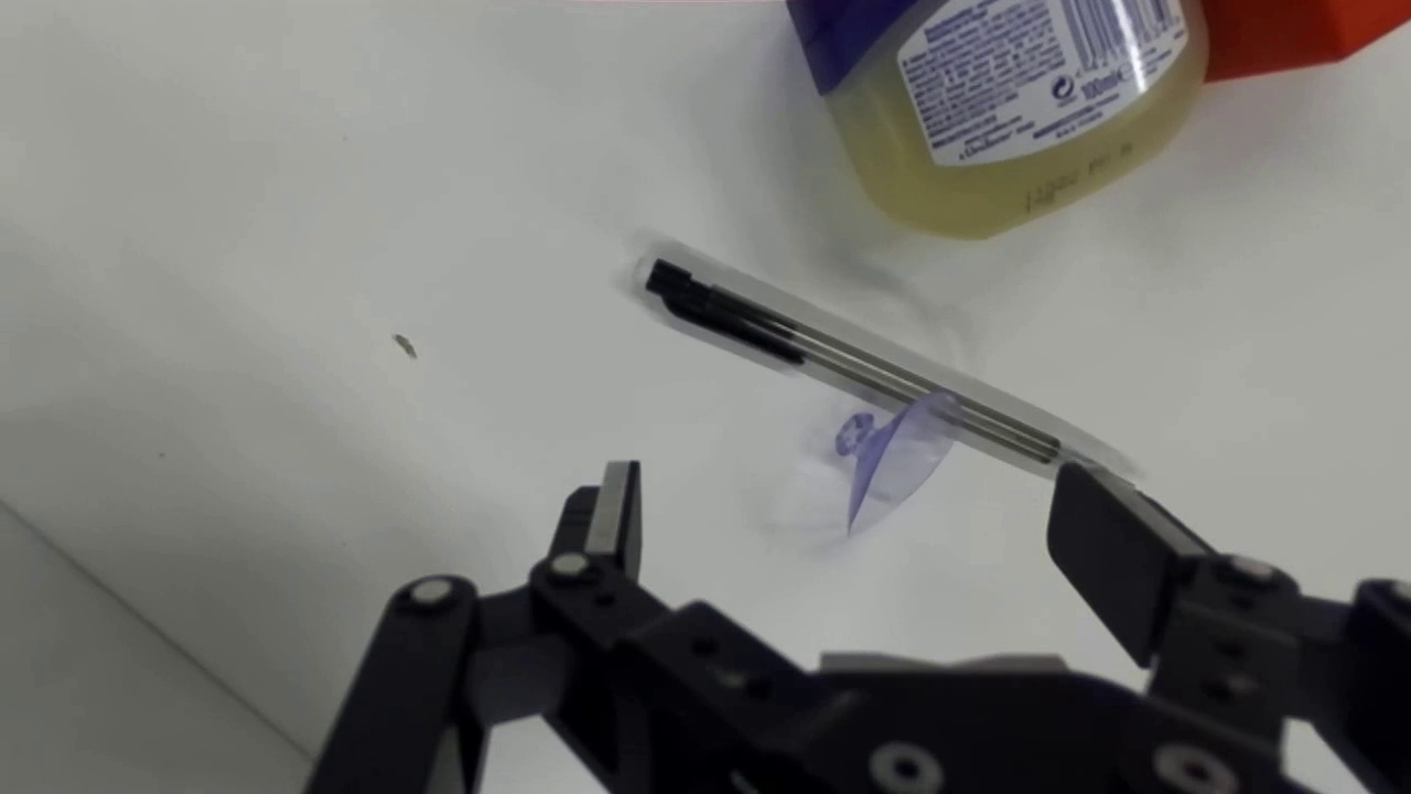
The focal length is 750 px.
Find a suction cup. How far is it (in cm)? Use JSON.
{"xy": [898, 459], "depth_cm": 21.0}
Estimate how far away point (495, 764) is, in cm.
24.0
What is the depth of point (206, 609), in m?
0.22
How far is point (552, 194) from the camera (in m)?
0.19
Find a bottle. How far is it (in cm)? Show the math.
Position in the image: (1020, 116)
Edge pixels: (832, 120), (1184, 120)
Span in pixels = 1184 - 832 = 352 px
Physical span ≈ 6.8 cm
Distance from the camera = focal length × physical span / span in pixels = 750 × 6.8 / 352 = 14.5 cm
